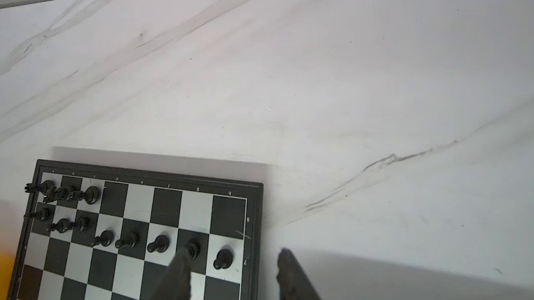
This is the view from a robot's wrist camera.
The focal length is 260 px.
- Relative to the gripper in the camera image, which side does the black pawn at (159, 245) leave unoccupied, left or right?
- right
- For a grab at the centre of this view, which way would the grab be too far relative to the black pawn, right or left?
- right
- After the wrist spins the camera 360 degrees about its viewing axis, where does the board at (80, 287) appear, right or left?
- left
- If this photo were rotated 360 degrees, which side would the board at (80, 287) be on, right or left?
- left
